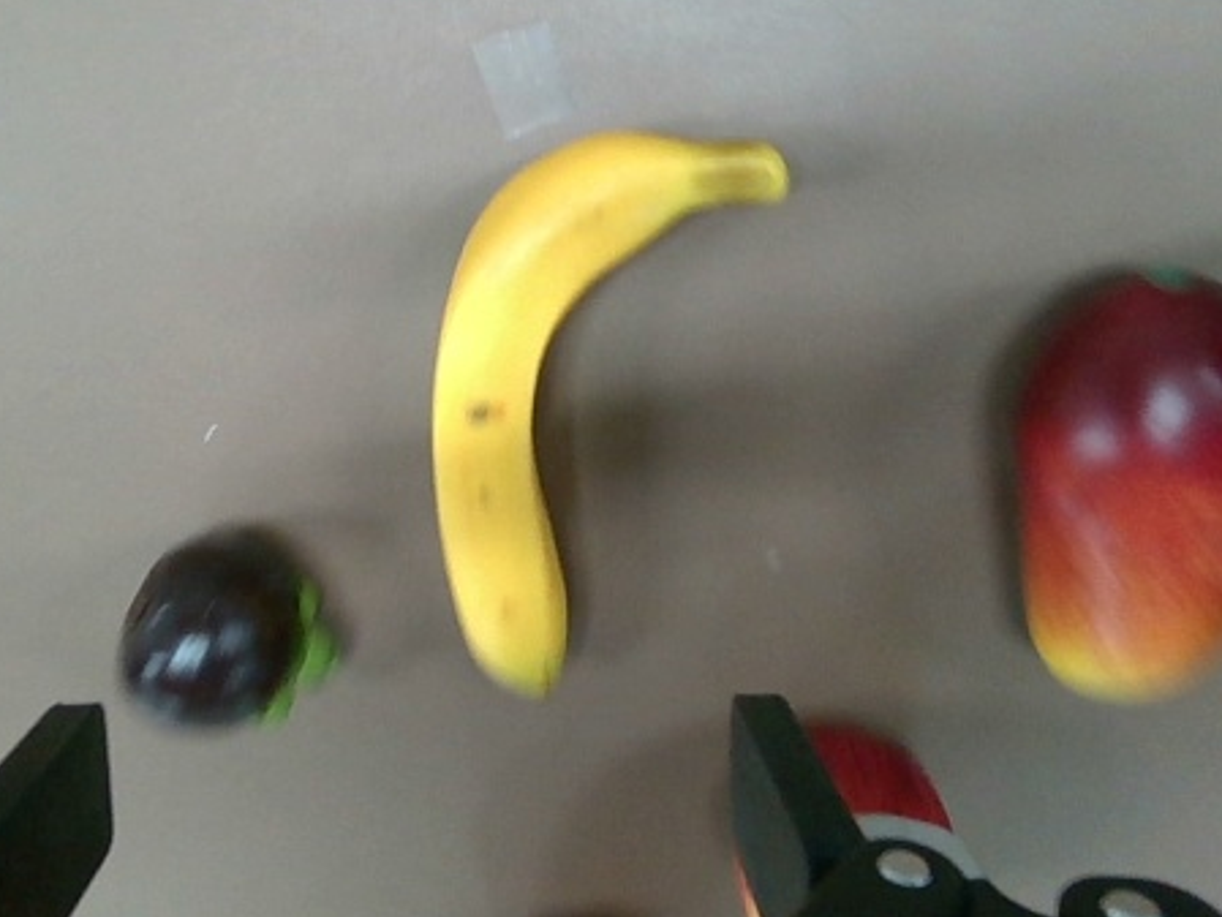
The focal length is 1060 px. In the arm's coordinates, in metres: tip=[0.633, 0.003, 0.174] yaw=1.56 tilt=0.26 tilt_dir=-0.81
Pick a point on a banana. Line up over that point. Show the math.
Banana: at (513, 398)
Where the gripper would land: (568, 365)
Offset right in the image ≈ -0.012 m
Offset up in the image ≈ 0.002 m
Image right, in the arm's axes = (cos(yaw), sin(yaw)) = (cos(1.56), sin(1.56)) = (0.011, 1.000)
Image up, in the arm's axes = (-sin(yaw), cos(yaw)) = (-1.000, 0.011)
Move = offset right × image right + offset up × image up = -0.012 × (0.011, 1.000) + 0.002 × (-1.000, 0.011) = (-0.002, -0.012) m
Goal = tip + move = (0.633, 0.003) + (-0.002, -0.012) = (0.631, -0.009) m
Length of the move = √((-0.002)² + (-0.012)²) = 0.012 m
Lined up before the move (within 0.02 m)? 0.012 < 0.02, so yes
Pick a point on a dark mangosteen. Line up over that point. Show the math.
Dark mangosteen: at (221, 627)
Where the gripper would land: (568, 365)
Offset right in the image ≈ -0.104 m
Offset up in the image ≈ -0.074 m
Image right, in the arm's axes = (cos(yaw), sin(yaw)) = (cos(1.56), sin(1.56)) = (0.011, 1.000)
Image up, in the arm's axes = (-sin(yaw), cos(yaw)) = (-1.000, 0.011)
Move = offset right × image right + offset up × image up = -0.104 × (0.011, 1.000) + (-0.074) × (-1.000, 0.011) = (0.073, -0.105) m
Goal = tip + move = (0.633, 0.003) + (0.073, -0.105) = (0.706, -0.102) m
Length of the move = √(0.073² + (-0.105)²) = 0.128 m
Lined up before the move (within 0.02 m)? 0.128 ≥ 0.02, so no
